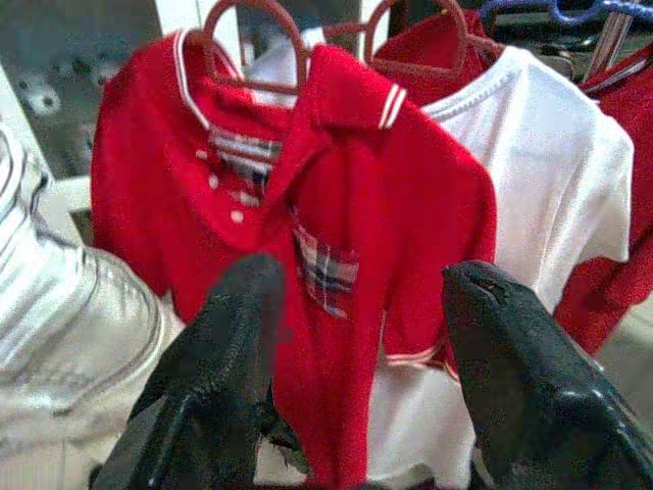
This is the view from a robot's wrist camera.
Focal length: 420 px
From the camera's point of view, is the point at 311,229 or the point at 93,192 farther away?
the point at 93,192
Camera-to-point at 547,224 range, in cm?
approximately 35.8 centimeters
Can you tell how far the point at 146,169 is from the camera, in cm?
approximately 37.4 centimeters
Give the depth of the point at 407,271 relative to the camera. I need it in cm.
approximately 33.1 centimeters
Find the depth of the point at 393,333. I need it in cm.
approximately 36.9 centimeters
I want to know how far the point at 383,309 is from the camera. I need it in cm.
approximately 36.8 centimeters
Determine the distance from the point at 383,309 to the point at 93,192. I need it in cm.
approximately 32.5 centimeters
